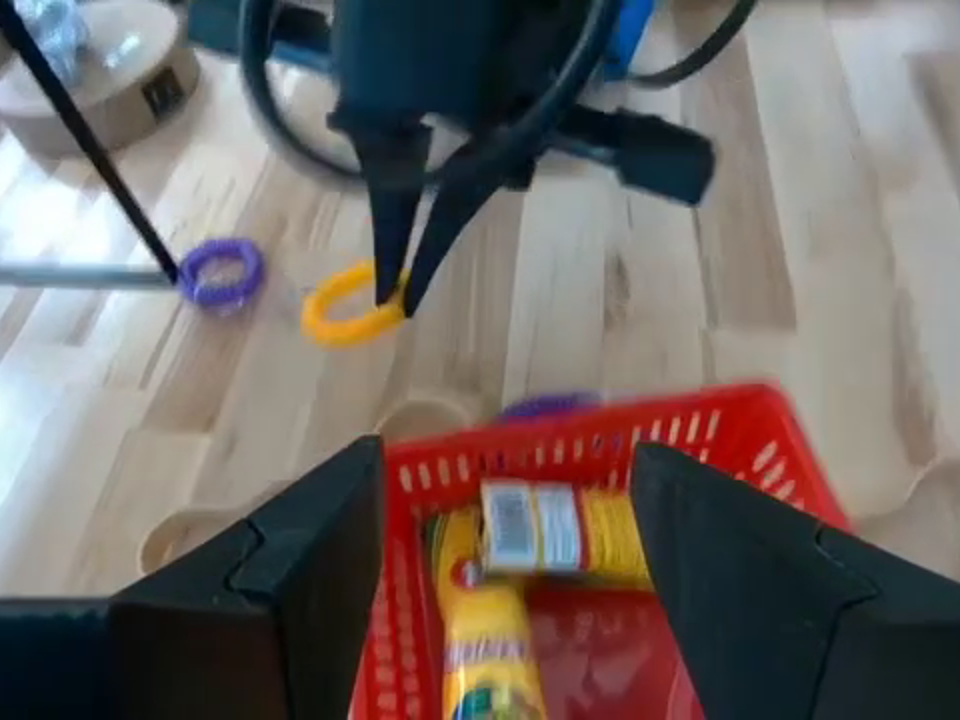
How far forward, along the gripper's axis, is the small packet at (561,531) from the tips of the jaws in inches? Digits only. 3.5
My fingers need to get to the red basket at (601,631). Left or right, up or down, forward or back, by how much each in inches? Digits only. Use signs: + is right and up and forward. [1.8, -4.5, 3.5]
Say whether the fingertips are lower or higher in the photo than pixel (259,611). higher
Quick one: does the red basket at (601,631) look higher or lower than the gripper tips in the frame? lower
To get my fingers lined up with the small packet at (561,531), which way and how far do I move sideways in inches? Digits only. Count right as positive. 1.1
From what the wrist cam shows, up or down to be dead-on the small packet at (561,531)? down
